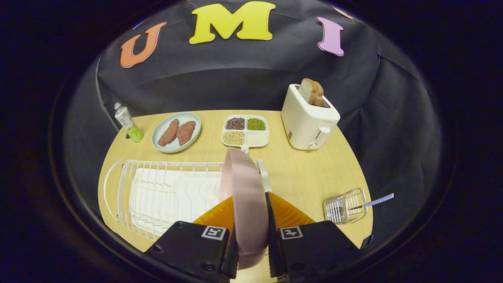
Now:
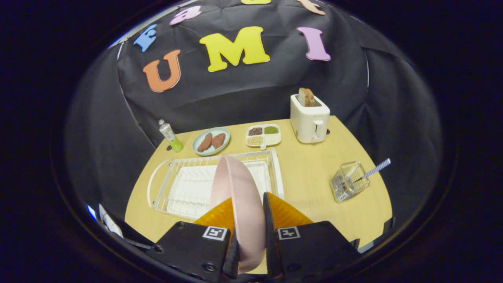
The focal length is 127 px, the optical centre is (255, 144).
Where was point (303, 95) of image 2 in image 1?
[309, 88]
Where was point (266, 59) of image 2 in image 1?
[267, 37]
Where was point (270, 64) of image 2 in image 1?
[270, 44]
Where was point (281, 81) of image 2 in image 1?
[279, 64]
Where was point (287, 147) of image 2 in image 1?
[275, 151]
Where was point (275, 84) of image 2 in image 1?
[270, 67]
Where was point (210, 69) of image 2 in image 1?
[192, 40]
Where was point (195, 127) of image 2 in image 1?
[160, 109]
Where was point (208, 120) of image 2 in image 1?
[177, 101]
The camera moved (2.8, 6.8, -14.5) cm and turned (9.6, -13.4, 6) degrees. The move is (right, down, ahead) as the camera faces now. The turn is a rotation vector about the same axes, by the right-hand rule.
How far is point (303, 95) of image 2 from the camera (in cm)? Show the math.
Match in image 1: (309, 88)
Lens distortion: too large to triangulate
Estimated depth ~ 47.4 cm
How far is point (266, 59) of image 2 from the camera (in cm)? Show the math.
Match in image 1: (267, 37)
Lens distortion: too large to triangulate
Estimated depth ~ 54.1 cm
